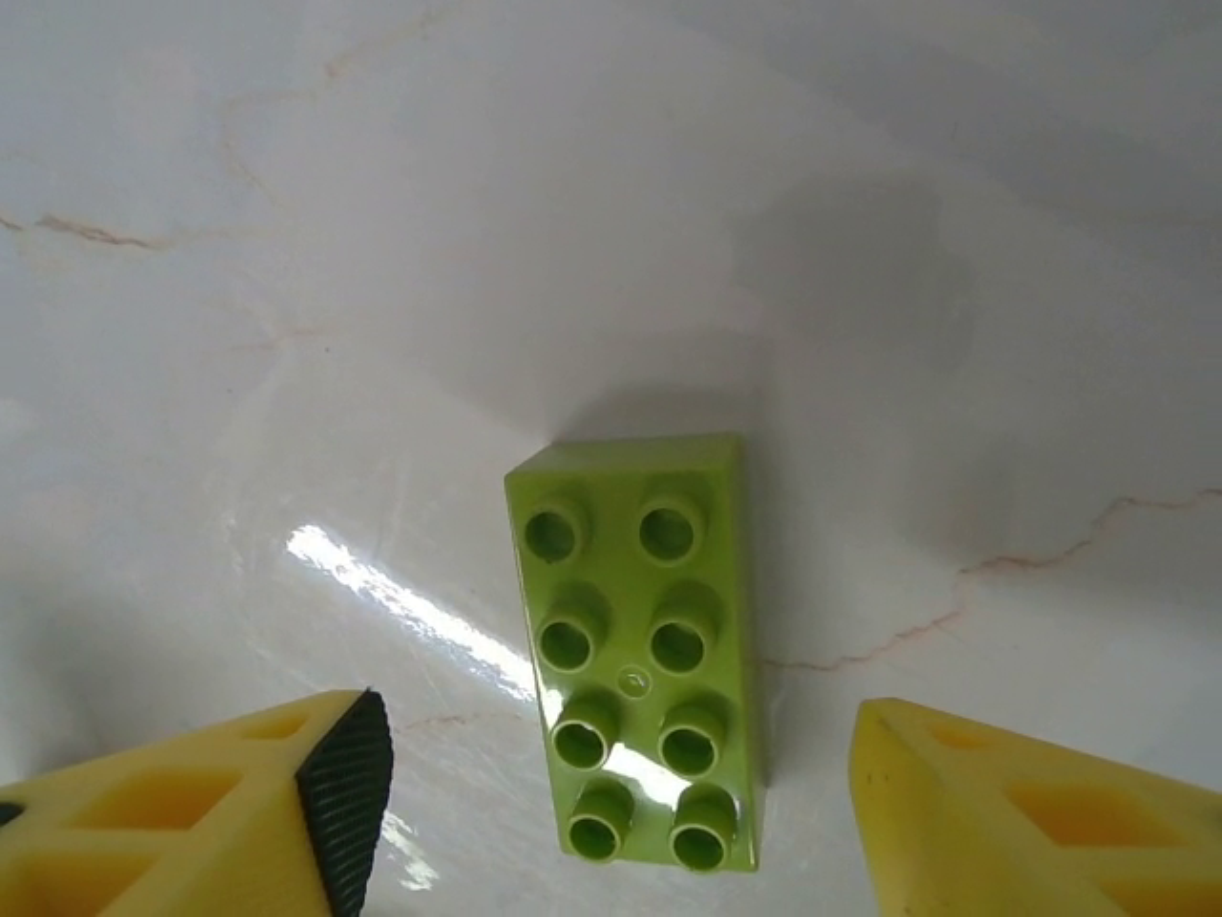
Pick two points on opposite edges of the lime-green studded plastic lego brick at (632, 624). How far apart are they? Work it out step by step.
Physical span ≈ 6.2 cm
Edge pixels: (622, 442), (647, 859)
Apparent span = √((647 − 622)² + (859 − 442)²) = 418 px
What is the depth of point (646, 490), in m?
0.099
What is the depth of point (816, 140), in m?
0.102
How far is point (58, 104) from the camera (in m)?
0.131
